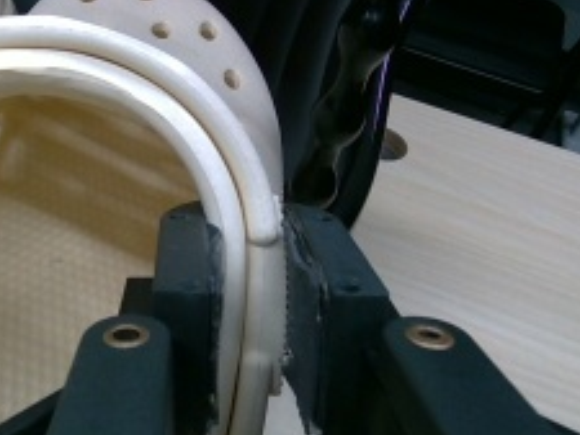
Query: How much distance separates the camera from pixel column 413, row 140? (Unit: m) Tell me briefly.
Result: Approximately 0.492 m.
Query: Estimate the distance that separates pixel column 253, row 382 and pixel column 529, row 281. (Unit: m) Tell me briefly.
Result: I get 0.351 m.
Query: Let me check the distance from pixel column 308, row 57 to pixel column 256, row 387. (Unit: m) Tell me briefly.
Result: Around 0.200 m.
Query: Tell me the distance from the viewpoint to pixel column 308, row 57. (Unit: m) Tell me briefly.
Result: Roughly 0.262 m from the viewpoint.
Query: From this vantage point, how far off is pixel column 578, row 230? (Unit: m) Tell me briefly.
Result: It's about 0.454 m away.
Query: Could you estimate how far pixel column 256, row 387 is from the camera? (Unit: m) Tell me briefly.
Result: 0.091 m.
